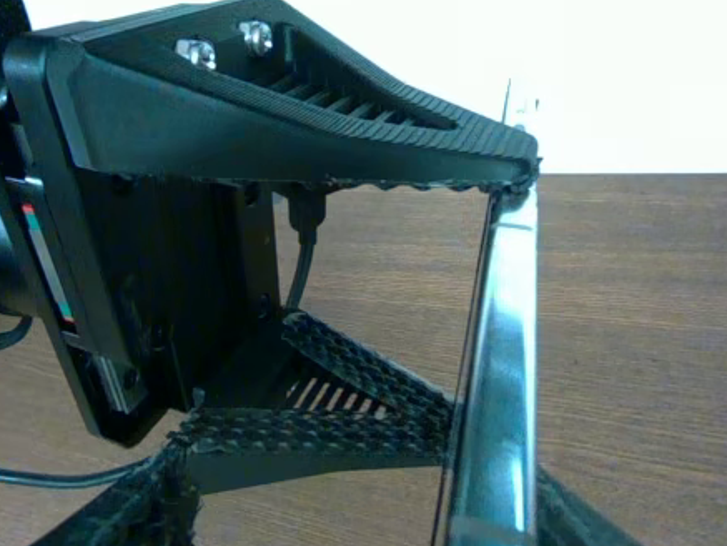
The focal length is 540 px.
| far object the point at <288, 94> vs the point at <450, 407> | The point at <450, 407>. |
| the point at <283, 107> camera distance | 8.9 cm. |
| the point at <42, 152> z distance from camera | 9.2 cm. |
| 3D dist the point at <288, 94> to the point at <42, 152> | 4.8 cm. |
